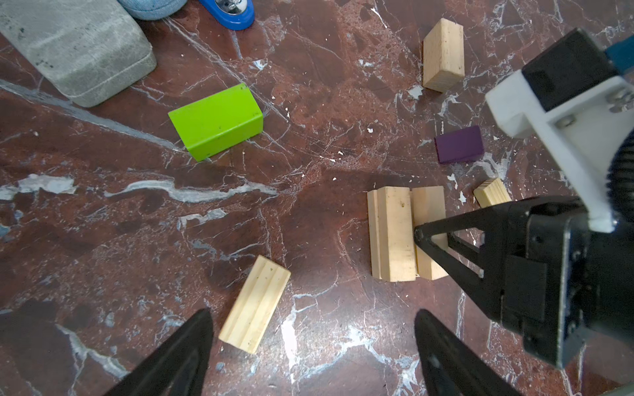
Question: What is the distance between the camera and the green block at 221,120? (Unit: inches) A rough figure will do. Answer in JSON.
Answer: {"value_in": 7}

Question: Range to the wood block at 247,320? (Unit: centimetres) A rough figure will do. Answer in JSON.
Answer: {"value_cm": 17}

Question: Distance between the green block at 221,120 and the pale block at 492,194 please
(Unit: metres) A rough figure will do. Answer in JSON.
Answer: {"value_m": 0.28}

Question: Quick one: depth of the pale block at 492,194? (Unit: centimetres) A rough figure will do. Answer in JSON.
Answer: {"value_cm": 24}

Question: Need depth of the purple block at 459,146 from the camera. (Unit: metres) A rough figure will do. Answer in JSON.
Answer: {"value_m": 0.24}

